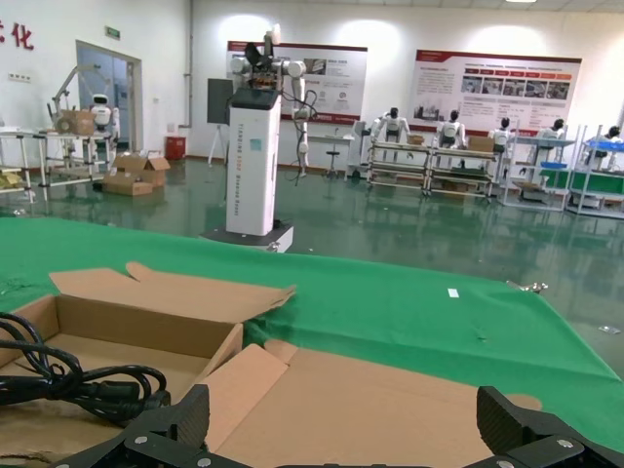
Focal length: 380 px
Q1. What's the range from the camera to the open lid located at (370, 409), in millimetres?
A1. Close to 388 millimetres.

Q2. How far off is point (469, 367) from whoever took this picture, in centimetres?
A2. 48.1 centimetres from the camera.

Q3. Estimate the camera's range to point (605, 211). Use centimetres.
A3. Estimated at 533.2 centimetres.

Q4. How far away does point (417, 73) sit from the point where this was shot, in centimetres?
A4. Somewhere near 611.7 centimetres.

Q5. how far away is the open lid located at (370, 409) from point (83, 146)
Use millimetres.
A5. roughly 5790 millimetres

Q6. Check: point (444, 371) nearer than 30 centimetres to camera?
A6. no

